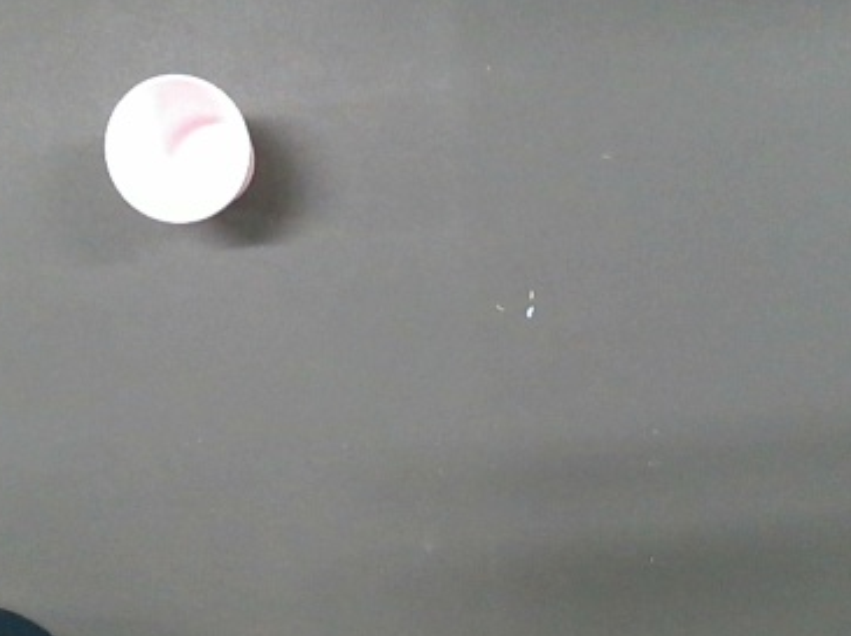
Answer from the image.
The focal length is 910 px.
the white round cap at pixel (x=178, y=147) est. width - 7.8 cm
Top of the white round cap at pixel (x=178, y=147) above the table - 7.9 cm
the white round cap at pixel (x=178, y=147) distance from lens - 49.0 cm
